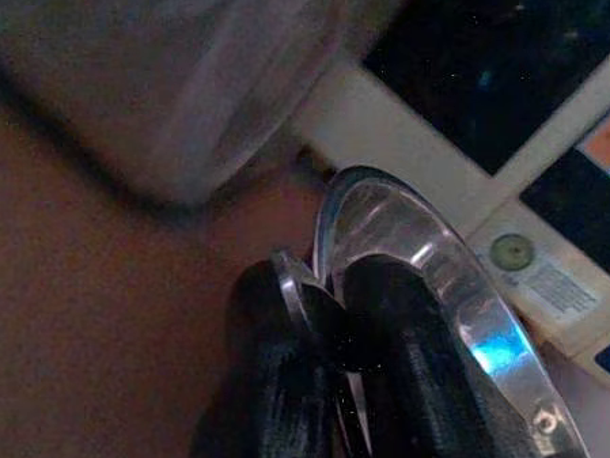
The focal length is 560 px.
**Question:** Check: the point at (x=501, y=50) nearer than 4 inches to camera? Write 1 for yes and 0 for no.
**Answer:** 0

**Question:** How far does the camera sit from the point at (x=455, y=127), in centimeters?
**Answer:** Somewhere near 24.2 centimeters.

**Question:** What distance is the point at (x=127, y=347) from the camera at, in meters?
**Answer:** It's roughly 0.150 meters from the lens.

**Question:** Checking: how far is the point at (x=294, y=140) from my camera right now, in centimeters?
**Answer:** 23.1 centimeters from the camera.

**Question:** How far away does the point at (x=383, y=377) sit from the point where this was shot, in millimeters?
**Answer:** Close to 70 millimeters.

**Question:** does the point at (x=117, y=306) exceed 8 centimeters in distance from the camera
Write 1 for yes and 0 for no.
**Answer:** 1

